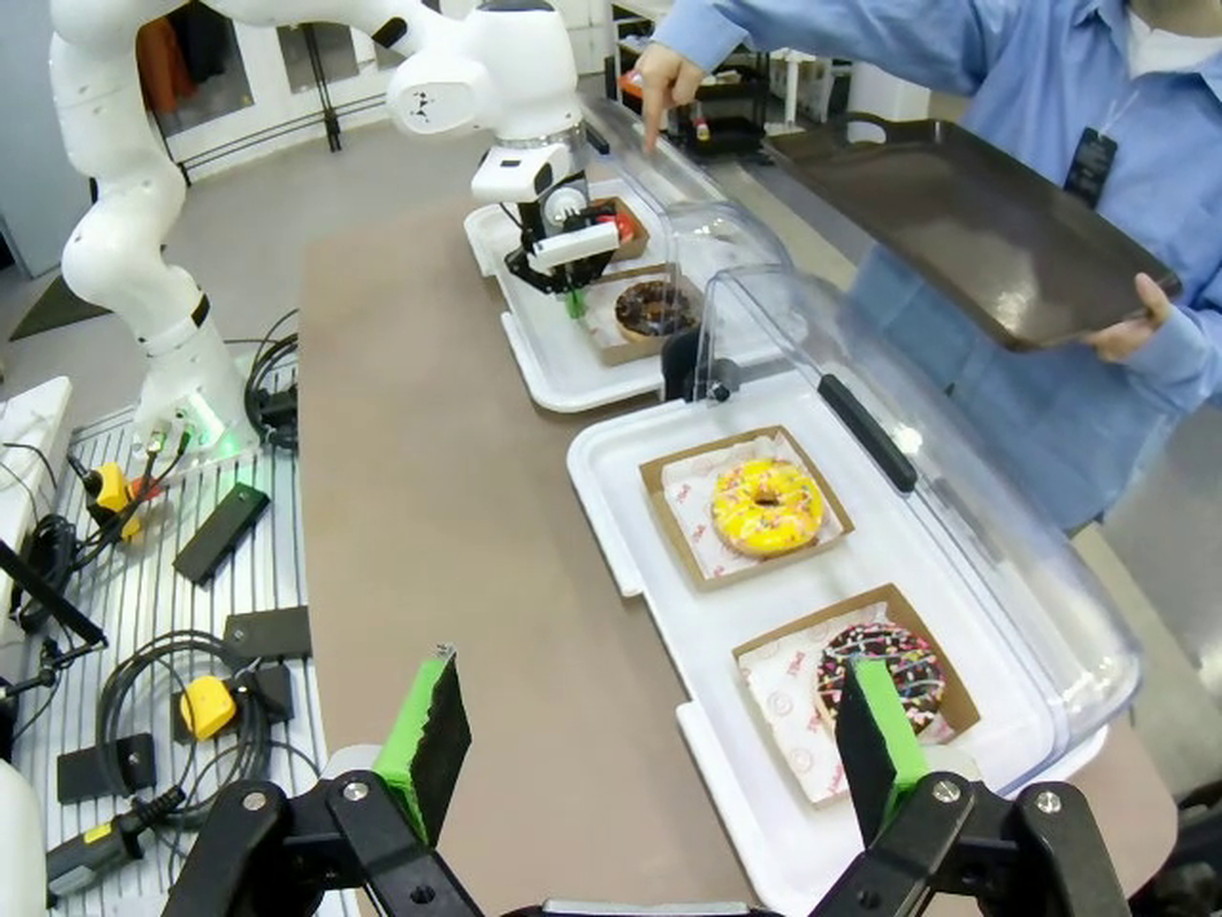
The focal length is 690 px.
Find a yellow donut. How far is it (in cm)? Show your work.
Location: (766, 501)
Opposite edges: (713, 508), (821, 508)
Size in pixels = 821 - 713 = 108 px
Physical size ~ 9.0 cm
Depth = focal length * physical size / size in pixels = 690 * 9.0 / 108 = 57.5 cm
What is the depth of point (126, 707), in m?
0.622
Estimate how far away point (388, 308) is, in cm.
83.2
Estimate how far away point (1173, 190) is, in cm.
37.6
